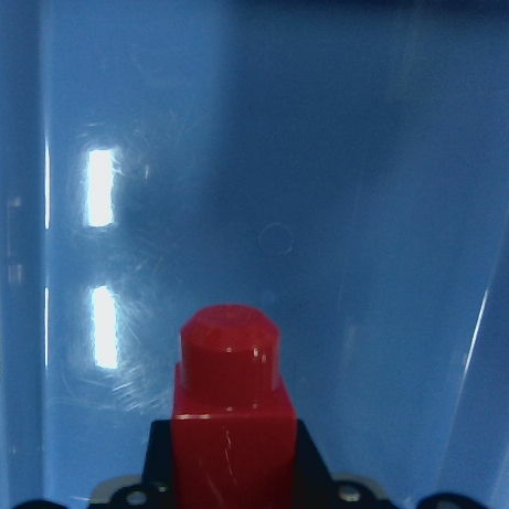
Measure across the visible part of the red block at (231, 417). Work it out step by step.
True size ≈ 3.1 cm
Edge pixels: (172, 417), (295, 417)
Size in pixels = 295 − 172 = 123 px
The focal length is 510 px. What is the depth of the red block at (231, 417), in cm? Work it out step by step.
Distance from the camera = focal length × true size / size in pixels = 510 × 3.1 / 123 = 12.9 cm
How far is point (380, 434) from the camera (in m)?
0.270
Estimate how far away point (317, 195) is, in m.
0.231
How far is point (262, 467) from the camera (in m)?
0.132
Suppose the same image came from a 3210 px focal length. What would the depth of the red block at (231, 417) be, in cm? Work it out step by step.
Distance from the camera = focal length × true size / size in pixels = 3210 × 3.1 / 123 = 80.9 cm
